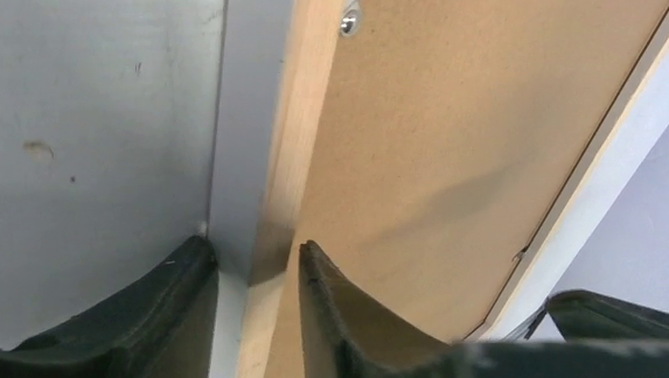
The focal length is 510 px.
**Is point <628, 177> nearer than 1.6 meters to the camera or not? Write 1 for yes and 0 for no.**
1

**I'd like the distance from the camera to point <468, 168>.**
0.256 meters

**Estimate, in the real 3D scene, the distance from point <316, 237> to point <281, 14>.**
0.097 meters

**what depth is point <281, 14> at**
0.103 meters

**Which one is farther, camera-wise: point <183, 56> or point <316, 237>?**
point <316, 237>

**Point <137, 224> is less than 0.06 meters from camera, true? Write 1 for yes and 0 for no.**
0

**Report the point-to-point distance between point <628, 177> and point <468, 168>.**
0.564 meters

